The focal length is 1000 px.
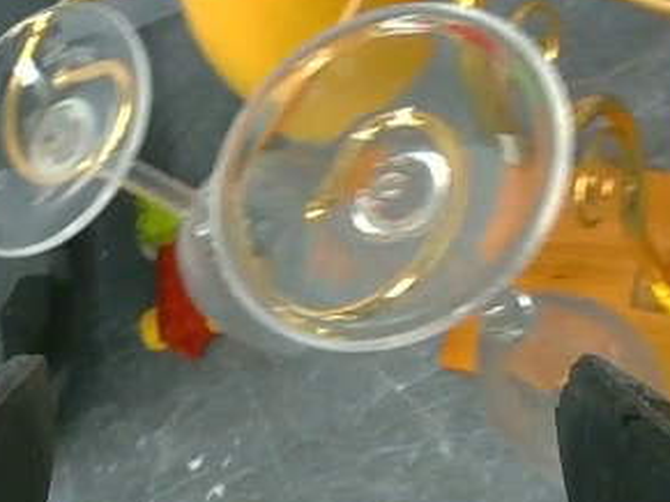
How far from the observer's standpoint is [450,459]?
0.525 meters

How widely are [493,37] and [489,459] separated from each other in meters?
0.369

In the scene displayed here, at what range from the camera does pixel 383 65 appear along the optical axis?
192 millimetres

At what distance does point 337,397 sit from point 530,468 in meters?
0.123

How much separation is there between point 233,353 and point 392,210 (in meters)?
0.445

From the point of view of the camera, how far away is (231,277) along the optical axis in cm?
18.4

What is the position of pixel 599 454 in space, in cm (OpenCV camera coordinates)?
(3.4, 2.6, 12.8)

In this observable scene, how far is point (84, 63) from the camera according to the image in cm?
25.8

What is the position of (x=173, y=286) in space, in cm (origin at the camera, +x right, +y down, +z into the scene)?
(-10.0, 2.2, 61.8)

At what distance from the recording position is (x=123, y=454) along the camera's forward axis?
2.065 ft

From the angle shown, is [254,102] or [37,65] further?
[37,65]

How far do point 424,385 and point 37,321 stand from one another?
0.210 m

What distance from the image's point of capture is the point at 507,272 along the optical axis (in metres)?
0.163

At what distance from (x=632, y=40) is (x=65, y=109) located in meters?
0.394

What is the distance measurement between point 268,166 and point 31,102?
0.331 feet

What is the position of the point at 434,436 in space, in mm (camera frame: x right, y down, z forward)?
(53, 100, 535)

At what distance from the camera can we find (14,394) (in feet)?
0.415

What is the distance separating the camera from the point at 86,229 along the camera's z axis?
71.7cm

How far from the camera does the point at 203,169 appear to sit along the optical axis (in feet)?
2.247
